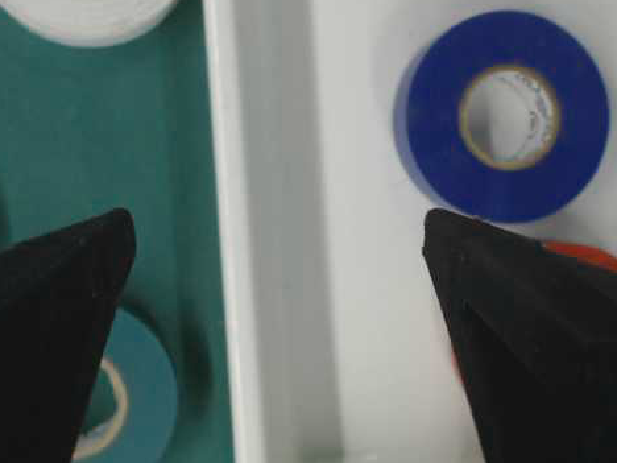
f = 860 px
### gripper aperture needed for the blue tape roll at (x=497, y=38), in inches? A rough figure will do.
3in.

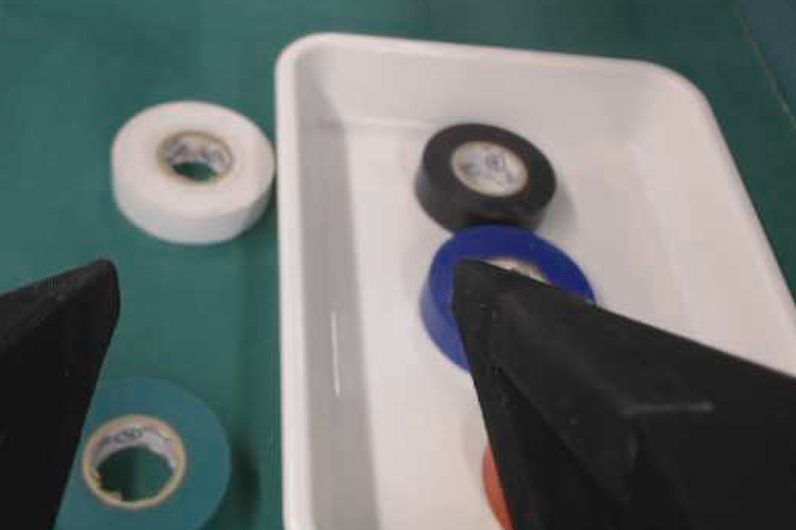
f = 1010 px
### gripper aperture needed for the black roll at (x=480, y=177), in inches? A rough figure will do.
3in.

